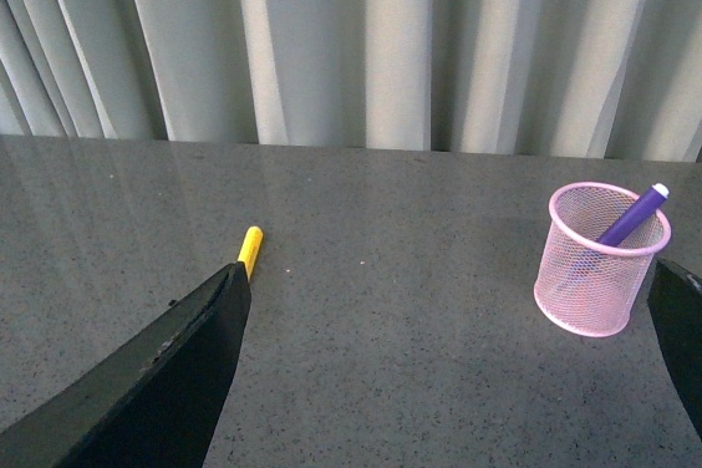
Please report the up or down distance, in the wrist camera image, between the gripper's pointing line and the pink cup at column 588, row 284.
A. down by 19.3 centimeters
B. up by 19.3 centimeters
A
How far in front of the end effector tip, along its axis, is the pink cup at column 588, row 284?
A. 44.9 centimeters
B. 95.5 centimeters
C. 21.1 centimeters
C
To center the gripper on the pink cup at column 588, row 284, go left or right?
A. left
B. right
B
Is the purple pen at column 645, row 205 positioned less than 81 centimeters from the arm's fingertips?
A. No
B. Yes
B
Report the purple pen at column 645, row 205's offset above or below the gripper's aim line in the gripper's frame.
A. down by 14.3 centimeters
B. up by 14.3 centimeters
A
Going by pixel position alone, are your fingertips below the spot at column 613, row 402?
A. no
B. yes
A
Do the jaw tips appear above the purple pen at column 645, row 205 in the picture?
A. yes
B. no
B
